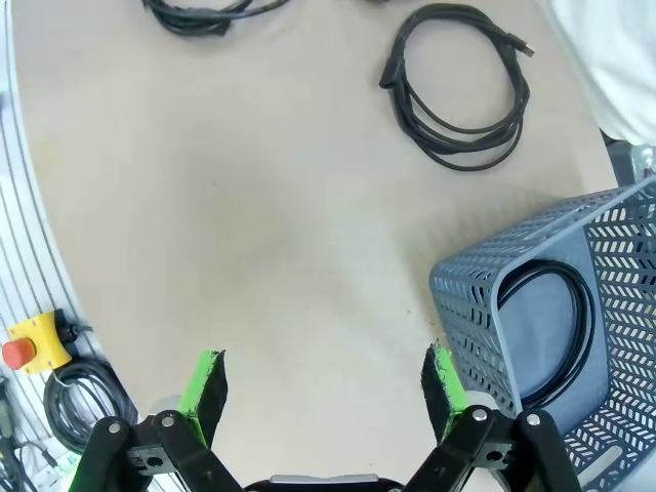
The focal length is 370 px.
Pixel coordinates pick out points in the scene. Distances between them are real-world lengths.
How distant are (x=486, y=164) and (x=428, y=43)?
134 mm

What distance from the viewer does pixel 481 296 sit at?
0.731 ft

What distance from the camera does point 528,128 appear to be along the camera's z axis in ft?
1.100

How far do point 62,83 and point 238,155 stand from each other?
0.212m

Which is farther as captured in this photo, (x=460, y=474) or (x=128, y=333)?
(x=128, y=333)

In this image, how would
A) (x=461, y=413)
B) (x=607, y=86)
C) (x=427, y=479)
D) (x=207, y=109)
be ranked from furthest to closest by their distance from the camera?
(x=607, y=86) > (x=207, y=109) > (x=461, y=413) > (x=427, y=479)

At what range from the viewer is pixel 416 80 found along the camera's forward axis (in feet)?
1.045

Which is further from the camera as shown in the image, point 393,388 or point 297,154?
point 393,388

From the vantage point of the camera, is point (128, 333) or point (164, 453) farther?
point (128, 333)

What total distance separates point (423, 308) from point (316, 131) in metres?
0.186

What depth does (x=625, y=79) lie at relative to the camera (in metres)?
0.310

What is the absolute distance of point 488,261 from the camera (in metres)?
0.244

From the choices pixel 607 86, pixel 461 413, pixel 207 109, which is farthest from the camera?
pixel 607 86

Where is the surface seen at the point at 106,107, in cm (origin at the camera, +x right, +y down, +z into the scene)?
(-20.9, -13.7, 28.5)

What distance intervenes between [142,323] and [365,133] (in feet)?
0.860

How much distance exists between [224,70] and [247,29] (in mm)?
48

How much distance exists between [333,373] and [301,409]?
46 millimetres

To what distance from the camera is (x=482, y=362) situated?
10.17 inches

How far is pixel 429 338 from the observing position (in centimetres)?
33.4

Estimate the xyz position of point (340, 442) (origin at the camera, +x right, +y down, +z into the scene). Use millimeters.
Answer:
(12, 184, 330)

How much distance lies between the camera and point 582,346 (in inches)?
13.83

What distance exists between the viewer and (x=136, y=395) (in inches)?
11.97

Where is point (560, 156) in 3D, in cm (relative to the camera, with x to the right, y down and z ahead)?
(25.4, -10.6, 34.2)
